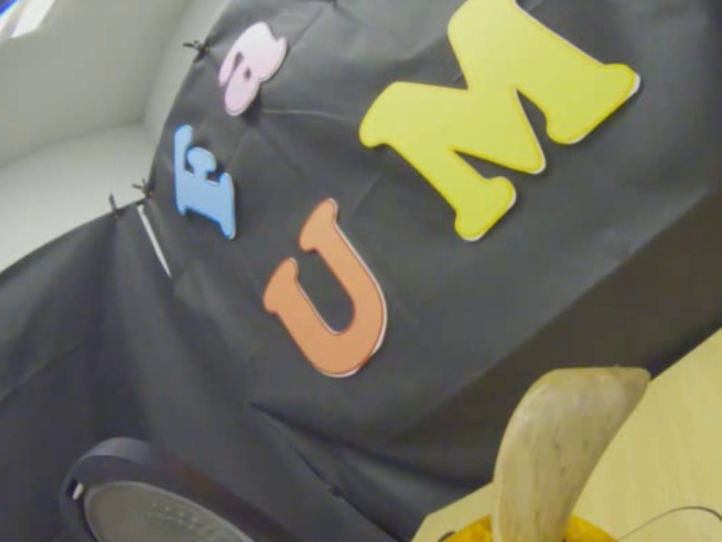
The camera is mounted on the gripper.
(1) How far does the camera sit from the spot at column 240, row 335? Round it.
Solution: It's 106 centimeters away.
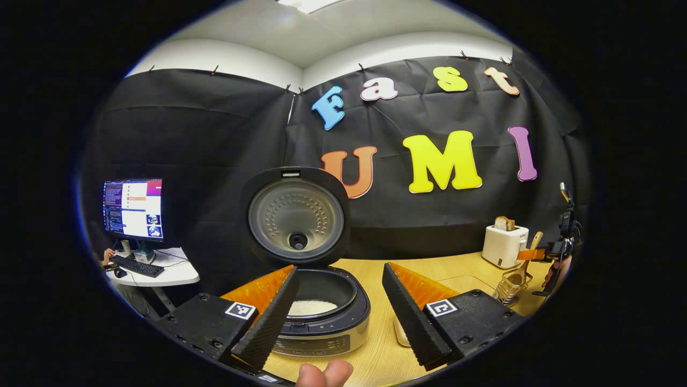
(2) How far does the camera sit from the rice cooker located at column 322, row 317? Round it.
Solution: It's 18 centimeters away.
